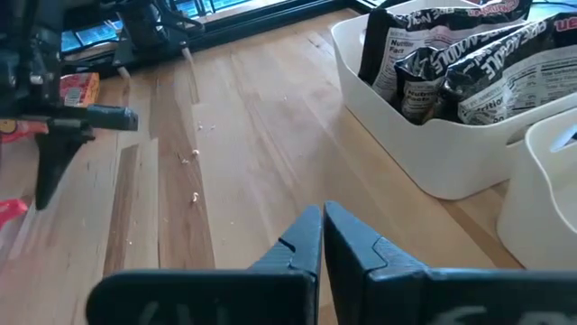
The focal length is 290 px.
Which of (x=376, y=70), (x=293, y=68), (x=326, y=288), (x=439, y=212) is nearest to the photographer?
(x=326, y=288)

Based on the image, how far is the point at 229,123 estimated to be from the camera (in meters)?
0.35

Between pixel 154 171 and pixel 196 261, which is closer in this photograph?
pixel 196 261

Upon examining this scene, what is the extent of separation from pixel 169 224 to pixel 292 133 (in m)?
0.15

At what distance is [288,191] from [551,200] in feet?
0.58

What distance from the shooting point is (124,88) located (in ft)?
1.49

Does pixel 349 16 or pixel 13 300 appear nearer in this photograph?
pixel 13 300

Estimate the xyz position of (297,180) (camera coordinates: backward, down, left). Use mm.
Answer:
(-270, 16, -3)

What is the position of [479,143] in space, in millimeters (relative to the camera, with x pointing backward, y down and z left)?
(-184, -12, -118)

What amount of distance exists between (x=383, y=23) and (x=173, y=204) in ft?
0.79

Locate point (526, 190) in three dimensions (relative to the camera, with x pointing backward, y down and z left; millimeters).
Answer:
(-162, 16, -131)

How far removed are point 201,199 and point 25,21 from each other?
0.20 m

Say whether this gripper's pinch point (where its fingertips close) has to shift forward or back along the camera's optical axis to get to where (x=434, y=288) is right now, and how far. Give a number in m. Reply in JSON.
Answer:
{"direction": "back", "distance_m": 0.074}

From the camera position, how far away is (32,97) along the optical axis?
0.797ft

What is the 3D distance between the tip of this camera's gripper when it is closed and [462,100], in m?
0.14

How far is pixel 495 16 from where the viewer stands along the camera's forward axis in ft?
0.71

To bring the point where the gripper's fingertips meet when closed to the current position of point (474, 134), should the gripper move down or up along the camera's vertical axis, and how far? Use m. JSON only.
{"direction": "up", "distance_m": 0.036}

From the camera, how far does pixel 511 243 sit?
18.7 centimetres

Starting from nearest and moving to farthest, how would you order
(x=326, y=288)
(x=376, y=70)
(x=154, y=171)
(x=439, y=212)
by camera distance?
(x=326, y=288) < (x=439, y=212) < (x=376, y=70) < (x=154, y=171)

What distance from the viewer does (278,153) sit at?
298 millimetres

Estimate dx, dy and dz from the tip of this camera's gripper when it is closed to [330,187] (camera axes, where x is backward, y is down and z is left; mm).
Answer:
(-149, 3, -22)

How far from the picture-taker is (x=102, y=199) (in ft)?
0.94

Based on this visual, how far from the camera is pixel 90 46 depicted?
572mm

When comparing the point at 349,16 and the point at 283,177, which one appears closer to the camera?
the point at 283,177

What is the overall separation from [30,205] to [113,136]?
0.11m

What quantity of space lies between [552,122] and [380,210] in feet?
0.40

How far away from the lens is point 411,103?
0.23m
